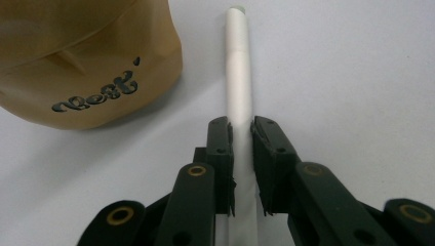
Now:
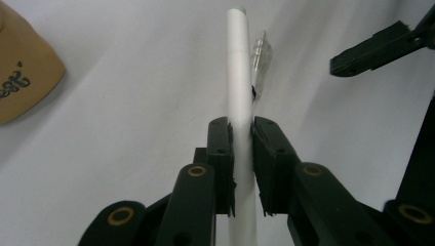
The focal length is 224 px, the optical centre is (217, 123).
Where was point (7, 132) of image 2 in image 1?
[81, 140]
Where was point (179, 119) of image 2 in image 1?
hidden
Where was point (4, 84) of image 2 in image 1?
[104, 88]
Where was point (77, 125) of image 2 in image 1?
[173, 164]
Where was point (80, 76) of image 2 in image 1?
[197, 89]
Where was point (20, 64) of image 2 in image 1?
[137, 61]
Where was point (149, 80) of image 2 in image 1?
[297, 128]
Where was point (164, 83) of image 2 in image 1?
[320, 141]
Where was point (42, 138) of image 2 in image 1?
[121, 166]
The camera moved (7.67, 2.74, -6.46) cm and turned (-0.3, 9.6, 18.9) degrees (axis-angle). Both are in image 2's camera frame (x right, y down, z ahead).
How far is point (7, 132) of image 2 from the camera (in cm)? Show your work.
Same point in image 1: (81, 140)
Lens distortion: small
With the camera's turn undone = (81, 140) rotated by (0.3, -9.6, -18.9) degrees = (39, 196)
Disparity in y = 196 - 132 = 64 px
Pixels from centre = 196 - 123 = 73 px
Depth = (focal length * move down - pixels from centre * move ahead) / disparity = (224 * 2.74 - 73 * (-6.46)) / 64 = (613.76 - (-471.58)) / 64 = 1085.34 / 64 = 17.0 cm
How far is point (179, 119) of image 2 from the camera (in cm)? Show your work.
Same point in image 1: hidden, so can't triangulate
Depth ~ 17.7 cm
